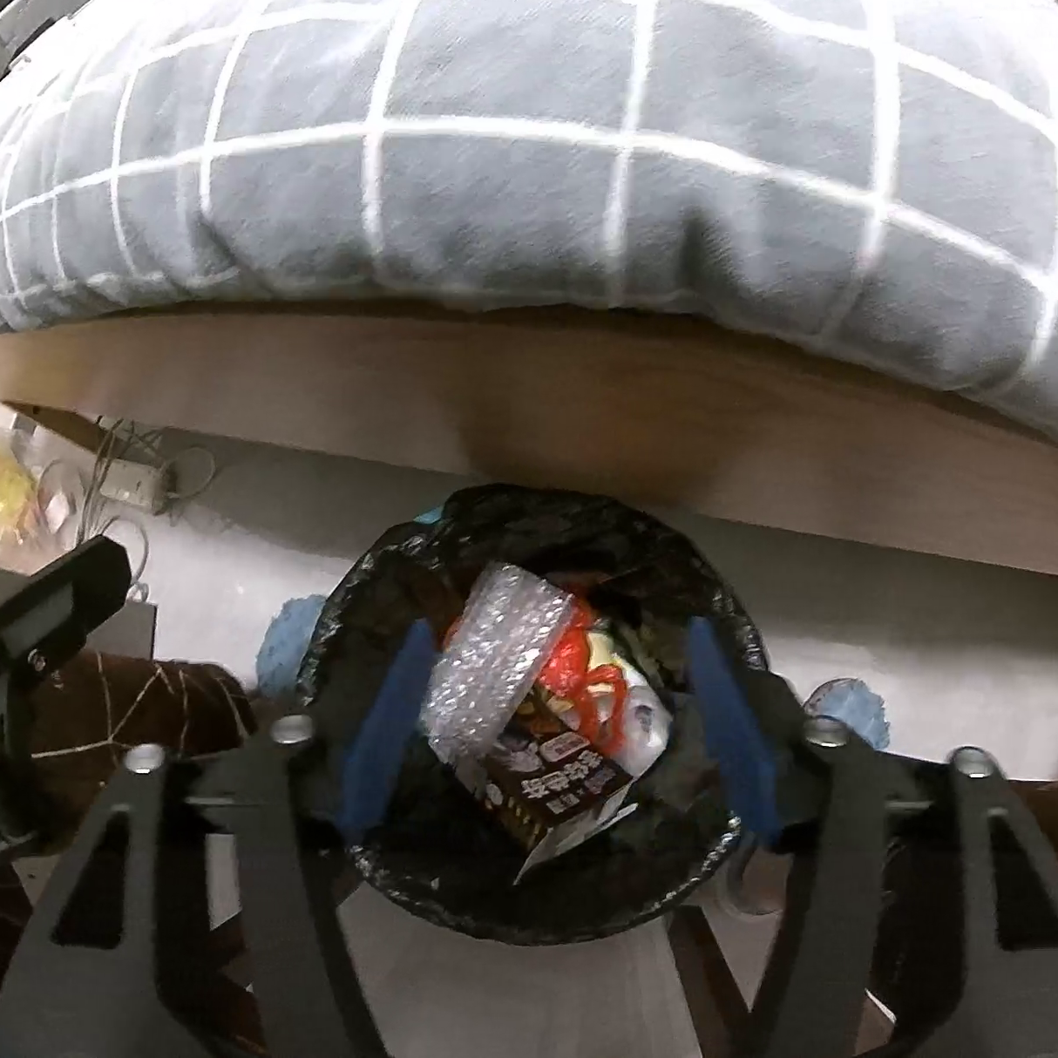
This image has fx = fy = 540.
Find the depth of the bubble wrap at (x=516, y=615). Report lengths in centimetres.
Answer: approximately 36.6 centimetres
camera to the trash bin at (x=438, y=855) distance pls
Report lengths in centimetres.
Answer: approximately 28.1 centimetres
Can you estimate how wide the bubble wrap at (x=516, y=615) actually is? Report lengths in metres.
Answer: approximately 0.065 metres
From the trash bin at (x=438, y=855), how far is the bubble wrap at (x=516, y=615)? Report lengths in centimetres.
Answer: approximately 17.7 centimetres
